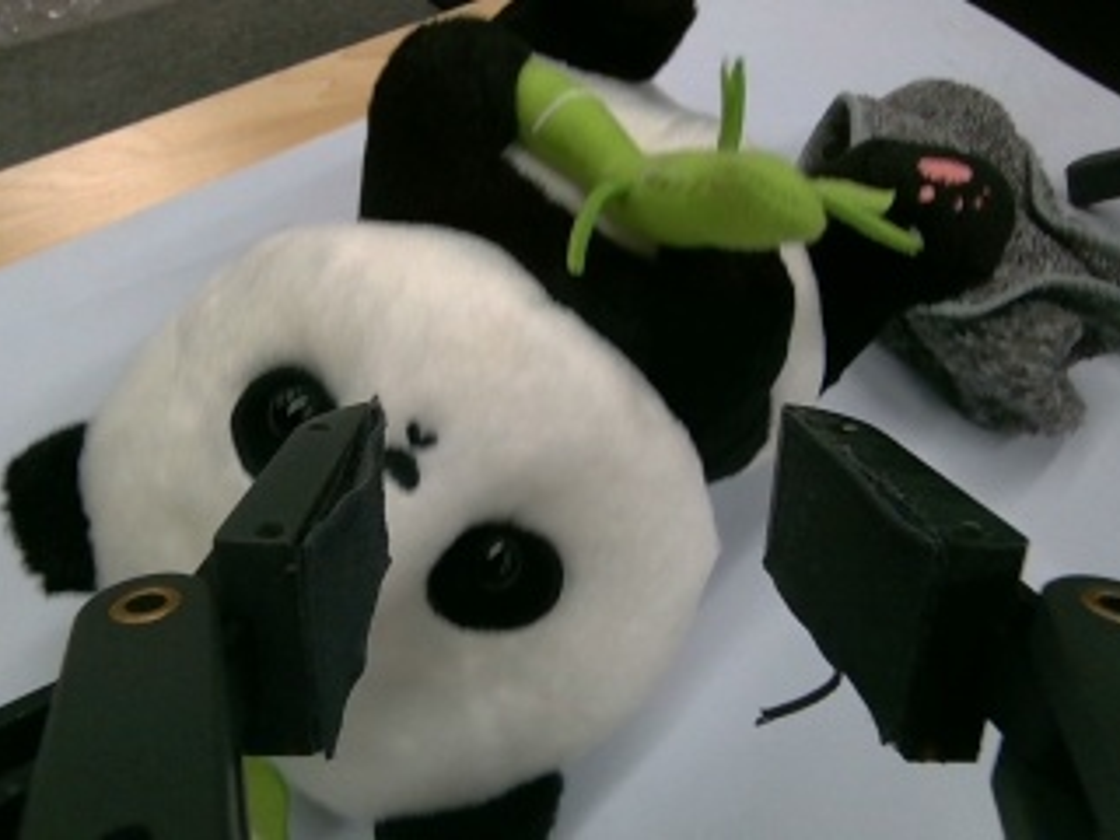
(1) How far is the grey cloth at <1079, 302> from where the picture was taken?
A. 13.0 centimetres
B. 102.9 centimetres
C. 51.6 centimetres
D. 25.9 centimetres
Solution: D. 25.9 centimetres
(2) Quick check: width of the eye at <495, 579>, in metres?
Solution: 0.027 metres
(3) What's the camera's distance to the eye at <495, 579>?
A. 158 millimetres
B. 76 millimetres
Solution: A. 158 millimetres
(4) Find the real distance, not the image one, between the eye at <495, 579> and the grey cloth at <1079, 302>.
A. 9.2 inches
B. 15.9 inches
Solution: A. 9.2 inches
